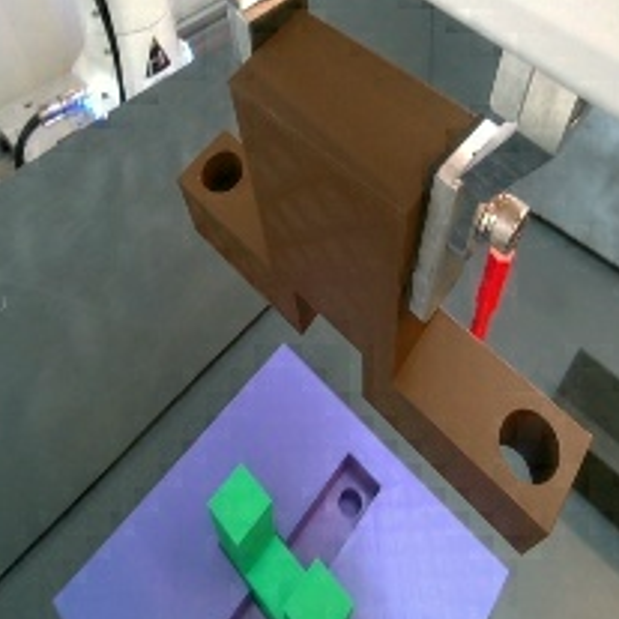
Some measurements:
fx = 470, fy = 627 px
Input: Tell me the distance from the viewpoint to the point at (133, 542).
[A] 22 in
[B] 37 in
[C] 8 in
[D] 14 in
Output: D
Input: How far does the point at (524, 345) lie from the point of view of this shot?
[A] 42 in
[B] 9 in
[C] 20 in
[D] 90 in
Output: C
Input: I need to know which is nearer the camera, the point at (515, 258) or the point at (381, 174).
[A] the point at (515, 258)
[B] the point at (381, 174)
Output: B
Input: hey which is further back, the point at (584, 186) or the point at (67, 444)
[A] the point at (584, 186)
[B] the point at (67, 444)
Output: A
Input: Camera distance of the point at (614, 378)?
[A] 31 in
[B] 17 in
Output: B
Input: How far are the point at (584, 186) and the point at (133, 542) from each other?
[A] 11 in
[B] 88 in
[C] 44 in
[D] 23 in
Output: D
